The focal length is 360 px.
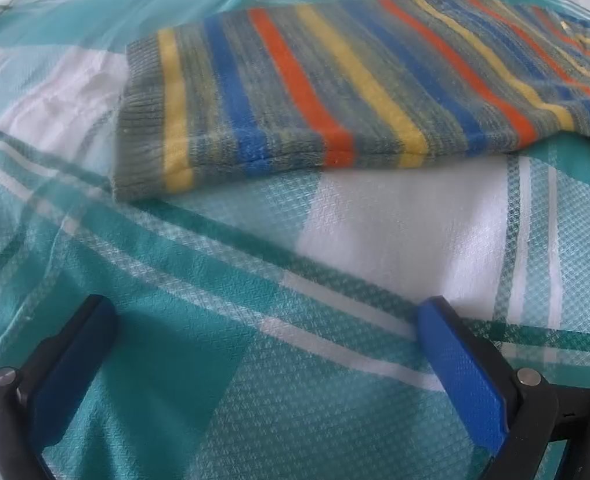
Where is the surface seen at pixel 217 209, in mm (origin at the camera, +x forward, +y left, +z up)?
(106, 23, 9)

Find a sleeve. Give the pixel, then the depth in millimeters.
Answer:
[472, 85], 133 millimeters

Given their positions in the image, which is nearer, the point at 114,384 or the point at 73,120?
the point at 114,384

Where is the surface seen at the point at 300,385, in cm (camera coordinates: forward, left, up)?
(8.1, -0.2, -3.5)

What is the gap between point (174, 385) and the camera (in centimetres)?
8.0

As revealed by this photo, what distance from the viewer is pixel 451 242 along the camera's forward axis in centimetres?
10.1

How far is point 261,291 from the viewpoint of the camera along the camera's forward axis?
93 millimetres

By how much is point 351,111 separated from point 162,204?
73mm

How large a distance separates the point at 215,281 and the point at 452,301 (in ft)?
0.214

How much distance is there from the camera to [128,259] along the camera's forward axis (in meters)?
0.096

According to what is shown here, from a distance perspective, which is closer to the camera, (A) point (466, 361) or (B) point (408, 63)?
(A) point (466, 361)

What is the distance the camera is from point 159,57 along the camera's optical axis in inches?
5.77

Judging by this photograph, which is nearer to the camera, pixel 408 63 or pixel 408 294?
pixel 408 294

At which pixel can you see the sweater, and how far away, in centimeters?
(327, 86), 13.1 centimeters

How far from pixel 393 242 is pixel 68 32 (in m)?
0.236

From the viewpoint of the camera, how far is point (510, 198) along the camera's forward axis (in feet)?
0.357

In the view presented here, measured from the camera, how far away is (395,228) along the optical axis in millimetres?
103

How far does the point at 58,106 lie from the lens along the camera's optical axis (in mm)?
133
